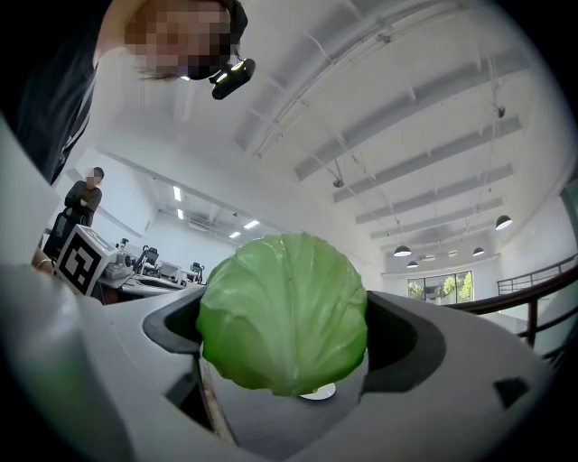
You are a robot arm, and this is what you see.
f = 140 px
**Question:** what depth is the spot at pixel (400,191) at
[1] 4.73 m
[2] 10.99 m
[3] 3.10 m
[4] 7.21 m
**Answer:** [3]

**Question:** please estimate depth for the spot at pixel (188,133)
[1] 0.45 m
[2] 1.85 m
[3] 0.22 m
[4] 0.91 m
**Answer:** [2]

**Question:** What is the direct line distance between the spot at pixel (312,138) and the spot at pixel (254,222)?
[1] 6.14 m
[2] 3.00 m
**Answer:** [2]

